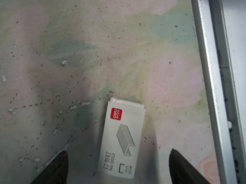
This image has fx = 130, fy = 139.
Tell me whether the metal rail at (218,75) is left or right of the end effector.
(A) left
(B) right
B
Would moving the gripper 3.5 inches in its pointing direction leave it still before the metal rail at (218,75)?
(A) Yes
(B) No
B
